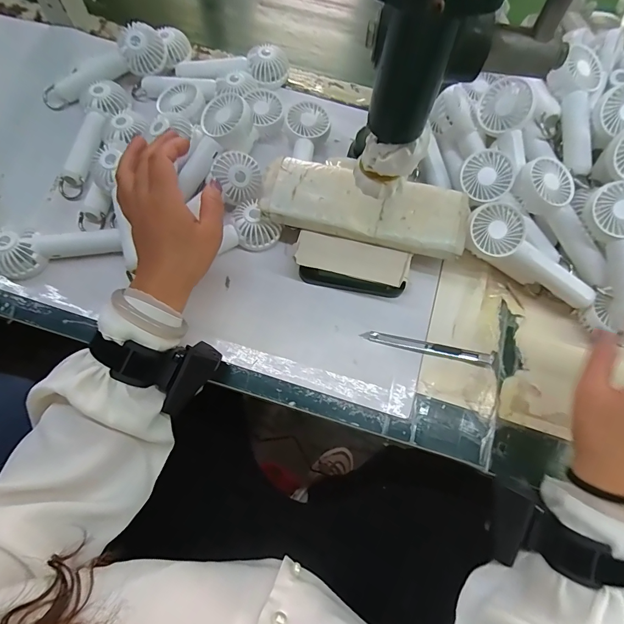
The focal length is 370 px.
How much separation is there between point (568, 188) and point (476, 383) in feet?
0.746

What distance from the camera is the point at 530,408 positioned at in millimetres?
377

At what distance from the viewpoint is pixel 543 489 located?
32.2cm

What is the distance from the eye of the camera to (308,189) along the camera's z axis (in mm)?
395

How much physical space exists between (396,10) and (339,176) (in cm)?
19.3

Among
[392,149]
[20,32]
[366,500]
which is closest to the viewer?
[392,149]

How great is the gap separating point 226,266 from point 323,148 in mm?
205

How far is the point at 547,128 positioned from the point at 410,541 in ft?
1.730

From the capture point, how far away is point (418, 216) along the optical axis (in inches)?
15.27

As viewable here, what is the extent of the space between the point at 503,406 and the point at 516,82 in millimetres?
349

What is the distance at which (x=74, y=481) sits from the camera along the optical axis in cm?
29.2

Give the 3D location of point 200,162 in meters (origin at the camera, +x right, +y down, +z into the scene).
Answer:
(-0.127, -0.170, 0.425)

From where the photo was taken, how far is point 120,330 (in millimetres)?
309

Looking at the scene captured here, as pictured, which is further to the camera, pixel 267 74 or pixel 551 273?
pixel 267 74

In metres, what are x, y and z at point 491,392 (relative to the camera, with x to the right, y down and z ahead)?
(0.183, 0.082, 0.380)

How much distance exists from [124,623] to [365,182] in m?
0.341

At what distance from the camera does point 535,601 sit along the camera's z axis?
11.58 inches

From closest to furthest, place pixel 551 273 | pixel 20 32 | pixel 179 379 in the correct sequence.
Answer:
1. pixel 179 379
2. pixel 551 273
3. pixel 20 32

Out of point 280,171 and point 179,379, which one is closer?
point 179,379

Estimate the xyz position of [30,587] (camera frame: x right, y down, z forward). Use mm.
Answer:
(-153, 150, 203)

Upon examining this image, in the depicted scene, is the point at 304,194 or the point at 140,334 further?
the point at 304,194

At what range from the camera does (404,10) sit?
211 millimetres

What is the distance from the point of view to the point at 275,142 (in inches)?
19.18
